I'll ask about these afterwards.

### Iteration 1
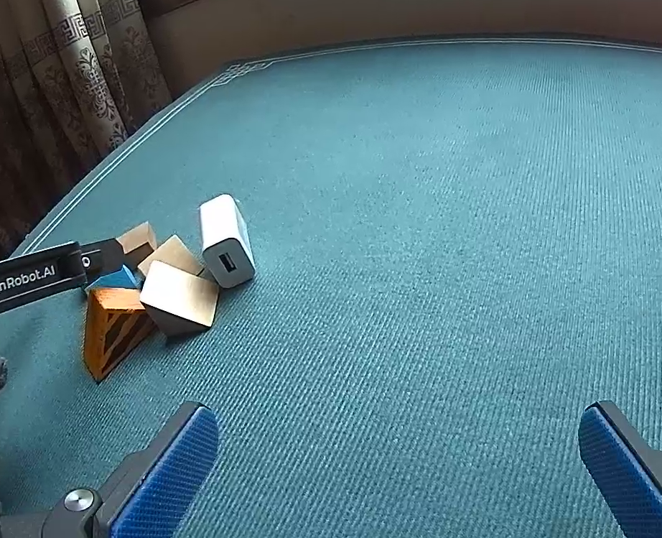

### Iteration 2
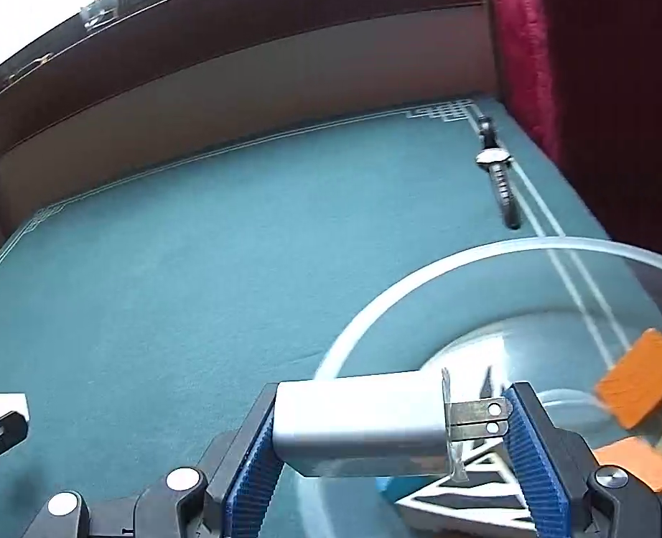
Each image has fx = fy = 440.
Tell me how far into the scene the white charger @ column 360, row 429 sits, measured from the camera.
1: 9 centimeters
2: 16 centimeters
1
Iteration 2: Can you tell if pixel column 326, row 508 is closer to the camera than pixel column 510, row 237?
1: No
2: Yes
2
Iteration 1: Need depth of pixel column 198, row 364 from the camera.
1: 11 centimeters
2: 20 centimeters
2
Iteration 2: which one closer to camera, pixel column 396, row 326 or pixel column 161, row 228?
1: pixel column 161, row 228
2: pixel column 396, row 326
2
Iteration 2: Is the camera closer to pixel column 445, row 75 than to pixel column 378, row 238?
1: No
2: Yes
1
